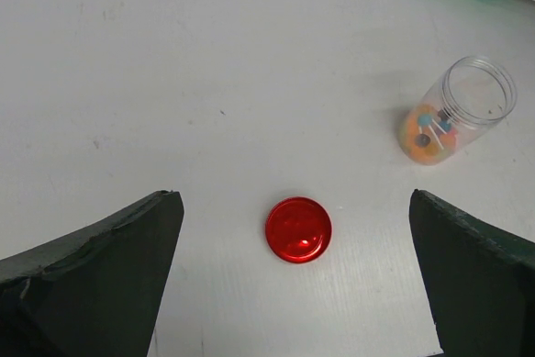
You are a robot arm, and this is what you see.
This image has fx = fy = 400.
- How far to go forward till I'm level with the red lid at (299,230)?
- Still 108 millimetres.
